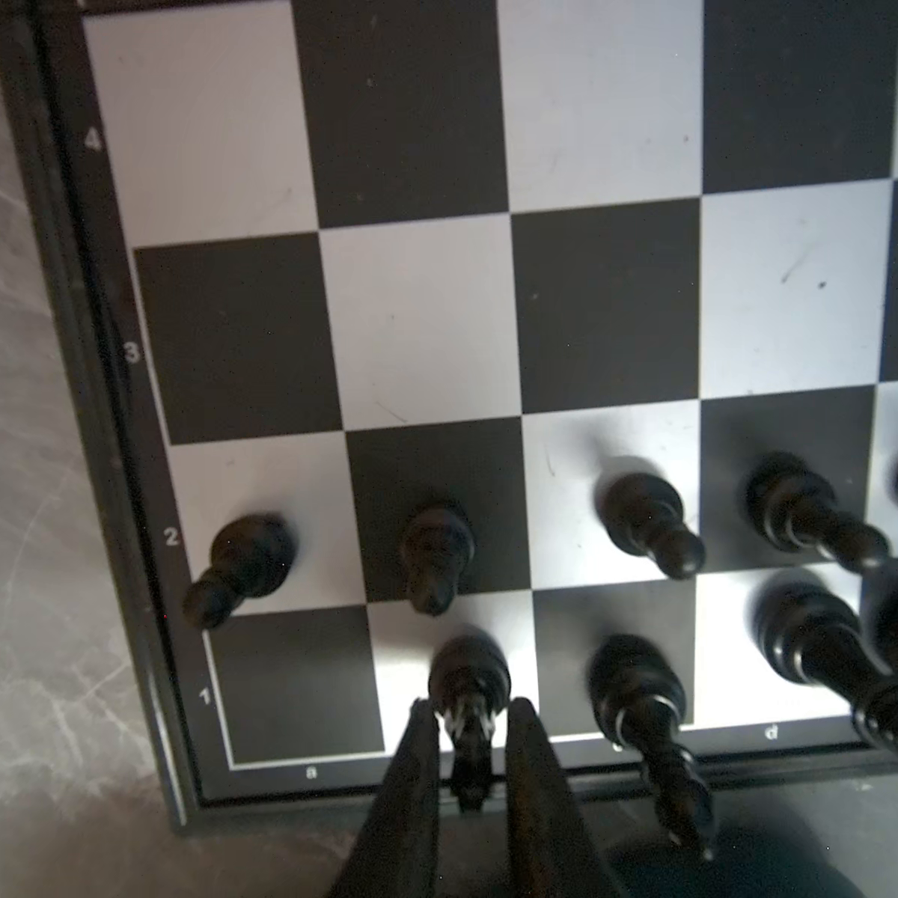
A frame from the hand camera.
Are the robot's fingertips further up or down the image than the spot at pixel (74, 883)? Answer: up
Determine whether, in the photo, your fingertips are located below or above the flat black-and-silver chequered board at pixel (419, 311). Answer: below
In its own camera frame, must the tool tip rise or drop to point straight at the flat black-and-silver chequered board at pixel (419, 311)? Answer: up
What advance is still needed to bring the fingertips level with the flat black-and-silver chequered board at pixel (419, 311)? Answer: 1.4 in
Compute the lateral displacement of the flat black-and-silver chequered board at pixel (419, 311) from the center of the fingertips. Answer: 0.4 in left
